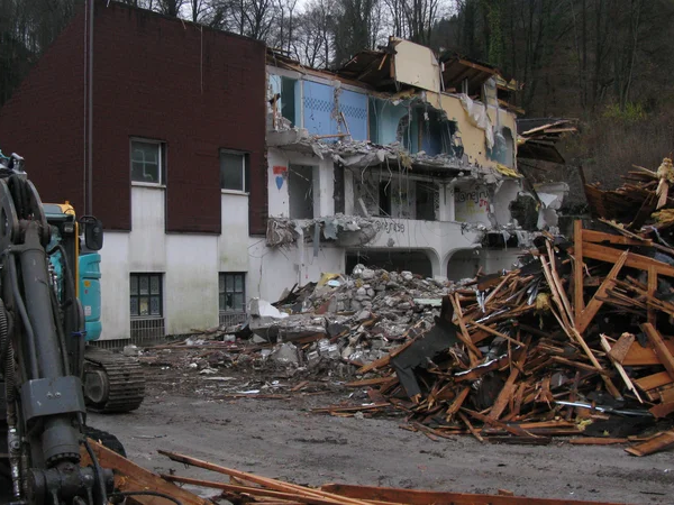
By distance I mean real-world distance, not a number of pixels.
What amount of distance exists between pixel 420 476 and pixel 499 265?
26.1 m

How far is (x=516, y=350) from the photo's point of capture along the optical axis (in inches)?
456

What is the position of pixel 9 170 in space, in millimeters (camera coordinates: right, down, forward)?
(-2039, -514, 4653)

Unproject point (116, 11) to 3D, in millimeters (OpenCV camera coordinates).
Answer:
(-6220, -6789, 21090)

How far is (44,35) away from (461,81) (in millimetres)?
23271

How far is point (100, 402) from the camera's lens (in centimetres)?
1160

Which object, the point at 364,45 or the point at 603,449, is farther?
the point at 364,45

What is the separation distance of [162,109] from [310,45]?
2772cm

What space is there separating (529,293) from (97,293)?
7146mm

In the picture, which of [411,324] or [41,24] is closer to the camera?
[411,324]

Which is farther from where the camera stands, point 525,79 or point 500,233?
point 525,79

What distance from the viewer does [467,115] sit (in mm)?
31420

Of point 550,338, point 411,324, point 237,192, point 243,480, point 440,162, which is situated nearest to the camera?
point 243,480

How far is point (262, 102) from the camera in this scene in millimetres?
24469

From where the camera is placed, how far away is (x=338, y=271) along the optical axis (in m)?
26.1

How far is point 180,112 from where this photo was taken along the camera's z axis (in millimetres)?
22501

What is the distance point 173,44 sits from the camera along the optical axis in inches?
882

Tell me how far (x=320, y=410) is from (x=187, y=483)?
6.58m

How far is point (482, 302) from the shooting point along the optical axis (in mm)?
13278

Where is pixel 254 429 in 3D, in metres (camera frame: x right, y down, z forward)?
(-1.21, 2.59, 10.99)

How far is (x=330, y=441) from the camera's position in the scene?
10109mm

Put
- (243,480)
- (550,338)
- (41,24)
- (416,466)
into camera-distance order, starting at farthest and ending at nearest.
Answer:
(41,24), (550,338), (416,466), (243,480)

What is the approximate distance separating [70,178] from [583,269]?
14.7 metres
